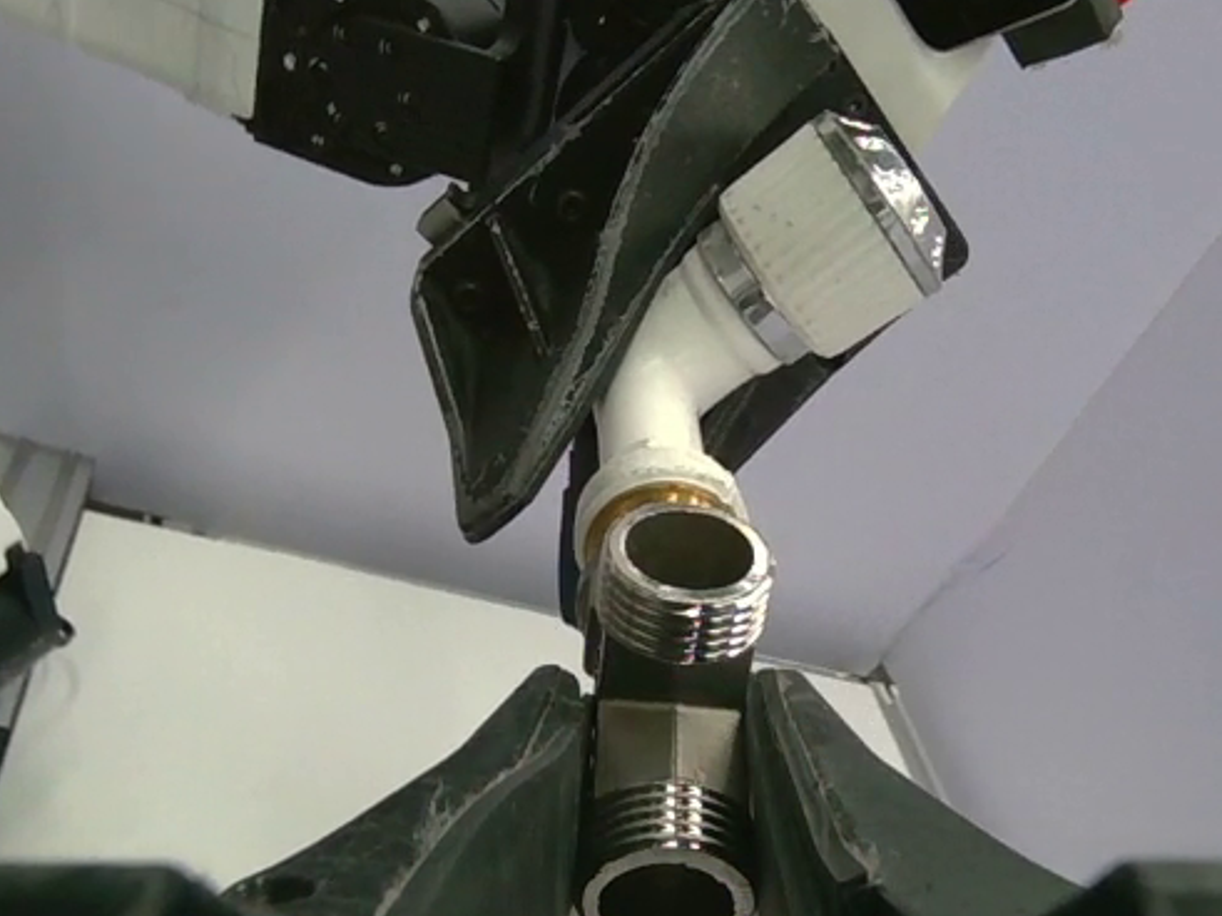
For a two-finger grasp, how wide is the ribbed white knob seen at (830, 212)? A rough figure will do.
Answer: 3 centimeters
